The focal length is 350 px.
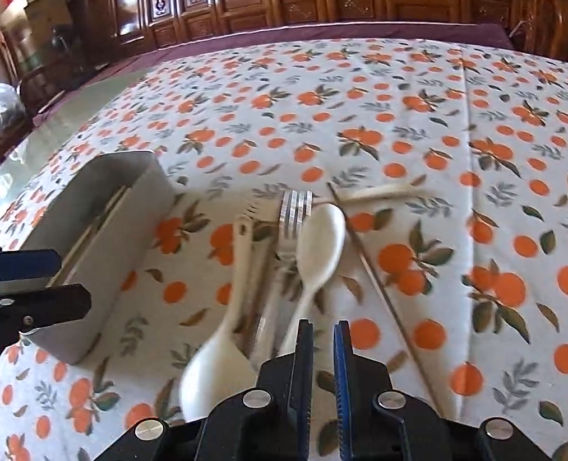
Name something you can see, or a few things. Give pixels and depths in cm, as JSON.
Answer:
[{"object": "white spoon", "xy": [318, 246], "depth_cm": 24.8}, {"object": "fork", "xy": [293, 215], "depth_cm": 28.6}, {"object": "ladle", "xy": [218, 357], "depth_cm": 18.9}]

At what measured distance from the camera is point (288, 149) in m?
0.36

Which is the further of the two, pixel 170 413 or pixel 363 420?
pixel 170 413

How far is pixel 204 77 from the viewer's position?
59.8 centimetres

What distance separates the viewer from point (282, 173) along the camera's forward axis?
333 mm

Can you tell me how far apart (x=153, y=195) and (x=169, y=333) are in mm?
134

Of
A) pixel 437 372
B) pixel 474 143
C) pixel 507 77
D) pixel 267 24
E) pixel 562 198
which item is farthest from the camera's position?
pixel 267 24

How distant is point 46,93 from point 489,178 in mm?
1997

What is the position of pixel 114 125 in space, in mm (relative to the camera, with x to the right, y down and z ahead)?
(-313, -192, 558)

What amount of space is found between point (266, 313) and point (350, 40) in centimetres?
56.8

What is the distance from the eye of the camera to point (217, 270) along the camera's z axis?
269 mm

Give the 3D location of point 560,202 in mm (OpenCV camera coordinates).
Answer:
(241, -29, 232)

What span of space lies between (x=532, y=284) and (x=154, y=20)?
1.84 m

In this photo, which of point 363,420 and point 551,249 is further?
point 551,249

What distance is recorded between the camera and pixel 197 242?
29.6 cm

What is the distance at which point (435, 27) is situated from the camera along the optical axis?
887 millimetres

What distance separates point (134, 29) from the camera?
148.8 cm

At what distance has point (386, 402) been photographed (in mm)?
75
